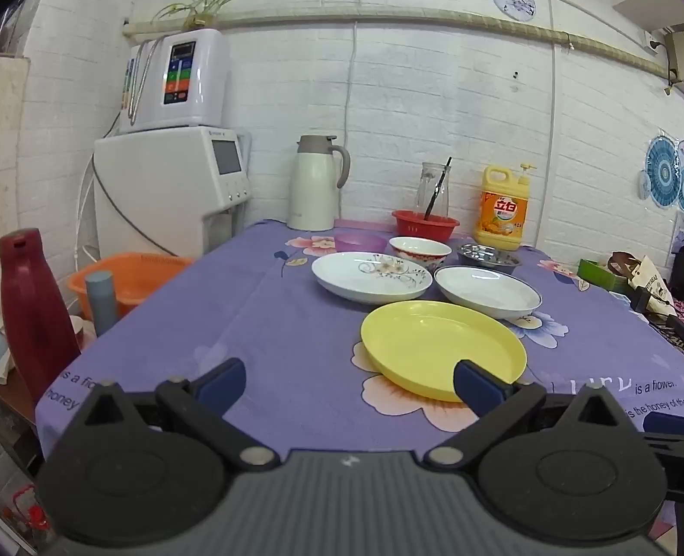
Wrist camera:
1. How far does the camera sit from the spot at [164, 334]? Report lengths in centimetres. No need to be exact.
Maybe 32 centimetres.
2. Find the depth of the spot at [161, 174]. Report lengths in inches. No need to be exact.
About 28 inches.
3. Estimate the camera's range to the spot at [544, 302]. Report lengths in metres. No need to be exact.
Approximately 0.48 metres.
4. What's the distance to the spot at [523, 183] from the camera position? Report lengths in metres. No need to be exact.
0.80 metres, roughly.
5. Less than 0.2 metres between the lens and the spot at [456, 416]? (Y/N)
N
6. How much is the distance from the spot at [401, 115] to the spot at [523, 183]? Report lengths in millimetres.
Somewhere around 412 millimetres.
